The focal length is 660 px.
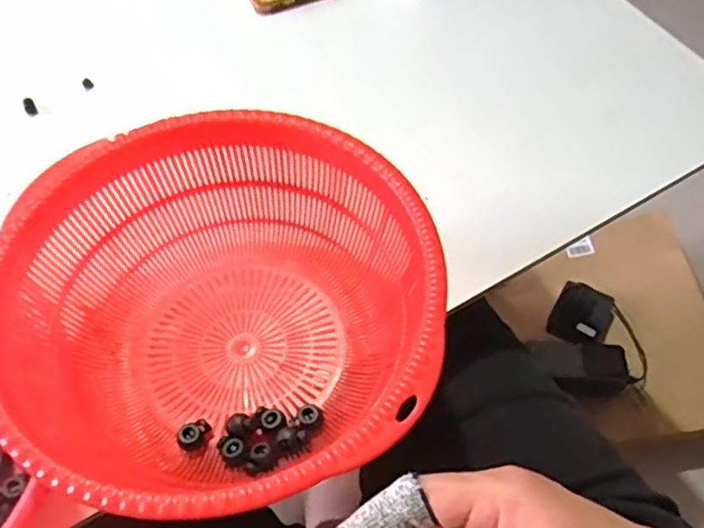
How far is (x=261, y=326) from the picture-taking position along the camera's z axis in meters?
0.42

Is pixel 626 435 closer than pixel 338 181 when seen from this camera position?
No

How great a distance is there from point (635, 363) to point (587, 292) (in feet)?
0.38

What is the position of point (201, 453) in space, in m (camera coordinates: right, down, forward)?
(-0.085, 0.108, 0.372)

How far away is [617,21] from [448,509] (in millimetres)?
499

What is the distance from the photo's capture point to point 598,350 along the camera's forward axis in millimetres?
849

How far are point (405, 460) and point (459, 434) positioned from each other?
0.04m

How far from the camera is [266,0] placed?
60.0cm

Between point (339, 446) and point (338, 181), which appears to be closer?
point (339, 446)

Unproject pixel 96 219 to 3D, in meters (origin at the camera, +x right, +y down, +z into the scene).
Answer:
(-0.160, -0.027, 0.430)

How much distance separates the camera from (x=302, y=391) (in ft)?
1.28

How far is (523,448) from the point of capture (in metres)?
0.43

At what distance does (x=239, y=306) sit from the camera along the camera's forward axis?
429mm

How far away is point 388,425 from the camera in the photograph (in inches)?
11.55

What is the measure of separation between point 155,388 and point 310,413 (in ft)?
0.32

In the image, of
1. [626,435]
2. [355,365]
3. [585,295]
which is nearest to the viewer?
[355,365]

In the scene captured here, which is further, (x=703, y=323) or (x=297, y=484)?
(x=703, y=323)

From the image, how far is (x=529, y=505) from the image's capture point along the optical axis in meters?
0.24

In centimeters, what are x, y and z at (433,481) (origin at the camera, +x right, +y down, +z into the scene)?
(3.3, 8.8, 25.9)

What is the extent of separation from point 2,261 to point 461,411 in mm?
285

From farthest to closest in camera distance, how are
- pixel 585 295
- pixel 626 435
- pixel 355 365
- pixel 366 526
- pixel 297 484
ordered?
pixel 585 295
pixel 626 435
pixel 355 365
pixel 297 484
pixel 366 526

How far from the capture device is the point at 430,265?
1.148ft

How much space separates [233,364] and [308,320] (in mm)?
54
